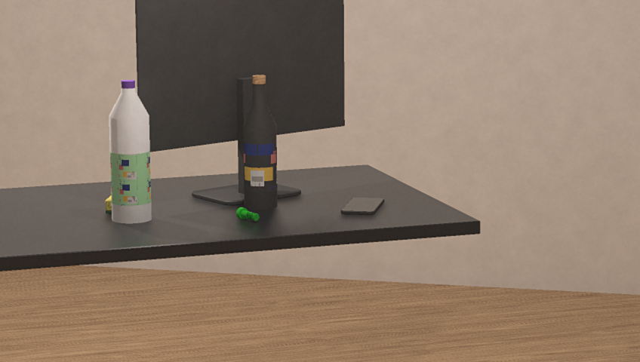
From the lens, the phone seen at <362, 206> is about 4.50 meters away.
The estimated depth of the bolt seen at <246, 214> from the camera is 4.39 meters.
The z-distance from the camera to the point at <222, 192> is 4.67 meters.
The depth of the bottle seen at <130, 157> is 4.35 meters.
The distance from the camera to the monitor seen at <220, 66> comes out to 4.58 meters.
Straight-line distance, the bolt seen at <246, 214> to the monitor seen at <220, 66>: 0.40 meters.
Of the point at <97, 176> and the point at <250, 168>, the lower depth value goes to the point at <250, 168>.
